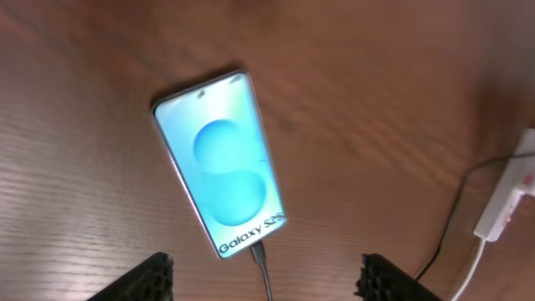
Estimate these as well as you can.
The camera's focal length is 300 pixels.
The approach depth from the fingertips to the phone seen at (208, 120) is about 13.1 cm.
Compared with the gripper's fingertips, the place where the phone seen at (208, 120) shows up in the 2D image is higher.
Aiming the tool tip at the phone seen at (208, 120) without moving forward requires 3.9 cm left and 0.7 cm up.
